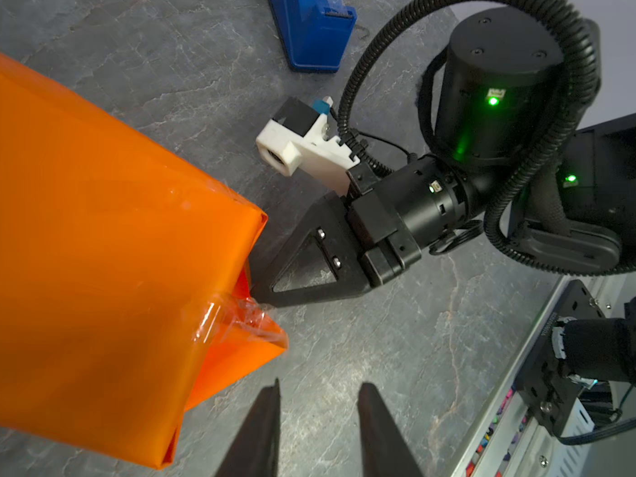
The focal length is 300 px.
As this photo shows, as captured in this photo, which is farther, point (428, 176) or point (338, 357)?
point (338, 357)

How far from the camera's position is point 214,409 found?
22.2cm

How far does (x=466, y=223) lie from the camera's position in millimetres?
220

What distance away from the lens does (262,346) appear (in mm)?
189

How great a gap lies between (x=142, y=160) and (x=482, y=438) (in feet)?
1.222

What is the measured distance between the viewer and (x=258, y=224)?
189 millimetres

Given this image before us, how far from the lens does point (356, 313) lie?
0.946ft

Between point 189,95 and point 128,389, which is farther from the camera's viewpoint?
point 189,95

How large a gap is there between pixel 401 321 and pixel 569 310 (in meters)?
0.261

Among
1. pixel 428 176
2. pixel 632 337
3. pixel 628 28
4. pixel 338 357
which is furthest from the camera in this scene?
pixel 628 28

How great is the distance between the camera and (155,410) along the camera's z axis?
144 mm

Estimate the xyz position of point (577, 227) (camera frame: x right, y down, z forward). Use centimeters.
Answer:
(15.3, -0.6, 18.4)

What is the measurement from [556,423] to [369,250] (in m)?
0.333

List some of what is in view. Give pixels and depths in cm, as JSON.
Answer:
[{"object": "blue tape dispenser", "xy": [310, 23], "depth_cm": 29.2}, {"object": "table", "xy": [390, 334], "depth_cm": 29.7}, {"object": "paper", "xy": [36, 244], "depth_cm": 12.9}]

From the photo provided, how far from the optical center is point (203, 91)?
0.283m

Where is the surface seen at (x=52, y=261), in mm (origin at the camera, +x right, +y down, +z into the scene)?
(-116, 9, 132)

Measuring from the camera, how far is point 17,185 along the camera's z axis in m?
0.124

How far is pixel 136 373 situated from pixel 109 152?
9.8 cm
